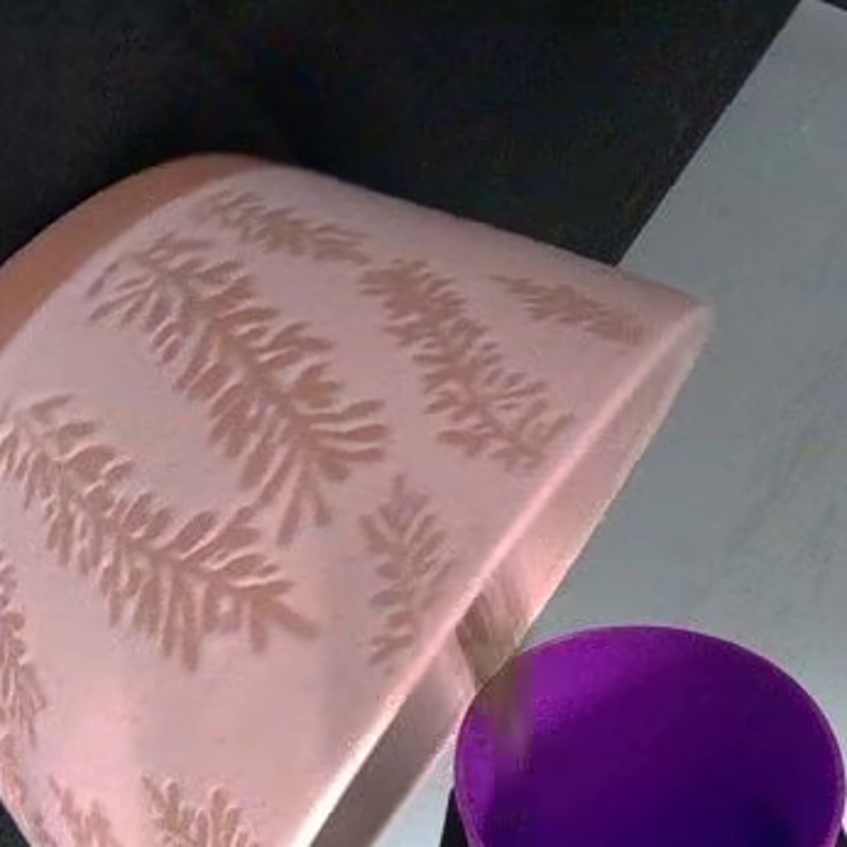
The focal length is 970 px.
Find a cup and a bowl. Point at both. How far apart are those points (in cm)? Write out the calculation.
Cup: pixel (647, 813), depth ≈ 16.3 cm
Bowl: pixel (255, 537), depth ≈ 10.2 cm
Offset across the image ≈ 7.0 cm
Depth offset = 16.3 − 10.2 = 6.1 cm
Straight-line distance = √(offset across the image² + depth offset²) = √(7.0² + 6.1²) = 9.3 cm
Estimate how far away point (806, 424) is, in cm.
75.1
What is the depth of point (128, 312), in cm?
11.7
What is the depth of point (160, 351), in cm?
11.4
